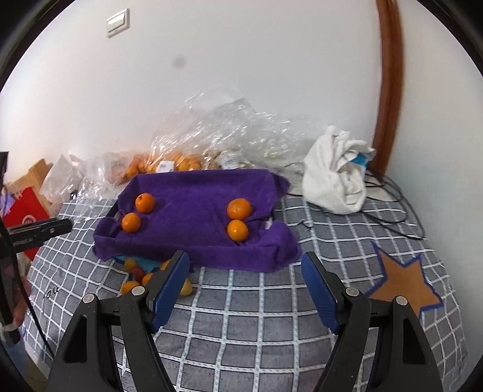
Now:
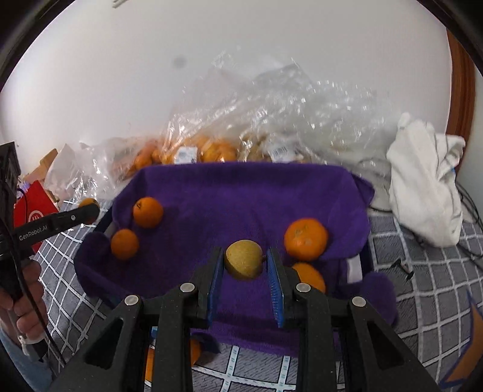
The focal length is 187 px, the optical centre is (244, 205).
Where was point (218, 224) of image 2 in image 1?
[190, 207]
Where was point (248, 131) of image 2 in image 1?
[208, 150]
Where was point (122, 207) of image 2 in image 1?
[124, 201]
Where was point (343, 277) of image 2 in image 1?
[261, 228]
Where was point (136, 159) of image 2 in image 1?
[128, 169]
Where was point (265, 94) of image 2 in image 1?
[221, 123]
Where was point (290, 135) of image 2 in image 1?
[236, 151]
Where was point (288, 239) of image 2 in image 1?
[228, 209]
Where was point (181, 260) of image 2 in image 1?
[169, 227]
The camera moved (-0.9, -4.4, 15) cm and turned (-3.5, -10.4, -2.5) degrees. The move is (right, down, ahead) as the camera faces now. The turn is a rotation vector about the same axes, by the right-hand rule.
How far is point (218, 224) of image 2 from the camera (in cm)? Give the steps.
Match in image 1: (190, 207)
Lens distortion: small
Corrected for the turn = (190, 207) rotated by (3.5, 10.4, 2.5) degrees = (225, 194)
Disparity in y = 194 − 224 = -30 px
Pixels from centre = 194 − 205 = -11 px
Depth = (focal length × move down − pixels from centre × move ahead) / disparity = (187 × (-4.4) − (-11) × 15) / (-30) = (-822.8 − (-165)) / (-30) = -657.8 / (-30) = 21.9 cm
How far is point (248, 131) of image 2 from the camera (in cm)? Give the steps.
Match in image 1: (208, 150)
Lens distortion: small
Corrected for the turn = (208, 150) rotated by (3.5, 10.4, 2.5) degrees = (245, 138)
Disparity in y = 138 − 131 = 7 px, too small to triangulate
Depth ≈ 32.2 cm
